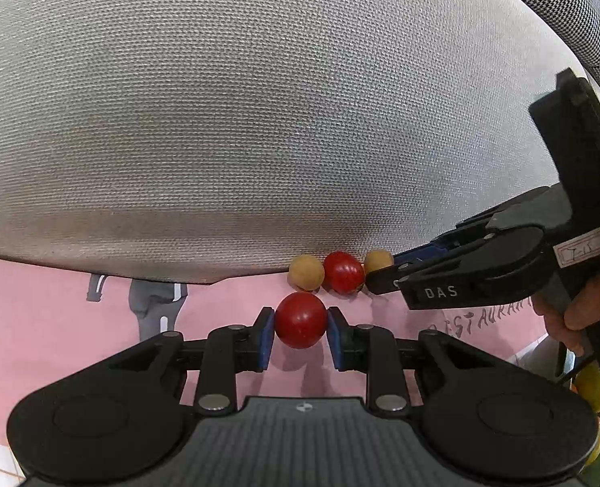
In this image, the depth of point column 296, row 407 is roughly 61 millimetres.
The depth of point column 191, row 333 is 183 millimetres.
The range from the camera to point column 167, row 258 is 204 millimetres.
Checking point column 228, row 191 against point column 230, row 96, the one with less depth is point column 230, row 96.
In camera coordinates, point column 143, row 301 has a depth of 186 millimetres.
